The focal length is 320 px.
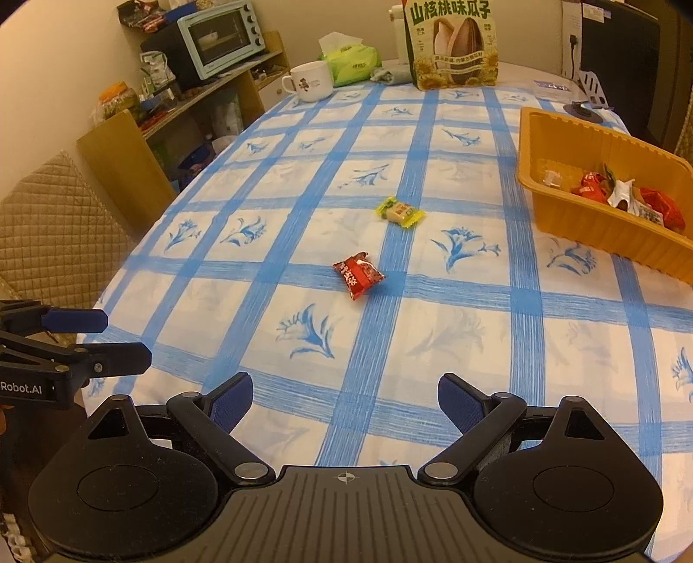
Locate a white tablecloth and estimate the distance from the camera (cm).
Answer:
(455,329), 24.0 cm

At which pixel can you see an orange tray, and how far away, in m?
(597, 225), 0.225 m

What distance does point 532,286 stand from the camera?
24.6cm

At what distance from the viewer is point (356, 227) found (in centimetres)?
33.1

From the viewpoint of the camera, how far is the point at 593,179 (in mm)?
287

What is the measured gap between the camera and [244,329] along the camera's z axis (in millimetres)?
281

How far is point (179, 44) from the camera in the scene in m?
0.791

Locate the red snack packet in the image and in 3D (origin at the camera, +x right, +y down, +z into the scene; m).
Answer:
(358, 275), at (0.010, -0.020, 0.272)

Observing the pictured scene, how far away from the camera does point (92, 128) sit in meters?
0.738

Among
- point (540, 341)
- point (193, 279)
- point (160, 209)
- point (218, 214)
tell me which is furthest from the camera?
point (160, 209)

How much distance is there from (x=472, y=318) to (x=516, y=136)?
0.342m

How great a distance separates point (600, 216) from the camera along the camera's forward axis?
0.701 feet

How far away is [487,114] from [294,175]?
34.8 centimetres

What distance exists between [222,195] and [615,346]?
51.0 centimetres

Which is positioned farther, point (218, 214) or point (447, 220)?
point (218, 214)

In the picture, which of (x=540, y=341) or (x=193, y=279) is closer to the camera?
(x=540, y=341)

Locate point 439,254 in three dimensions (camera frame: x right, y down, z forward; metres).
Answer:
(0.085, -0.041, 0.286)

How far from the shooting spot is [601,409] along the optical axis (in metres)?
0.172

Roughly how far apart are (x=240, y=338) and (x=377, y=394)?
132 millimetres

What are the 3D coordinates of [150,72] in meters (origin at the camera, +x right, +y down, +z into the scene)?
(-0.776, -0.897, 0.867)
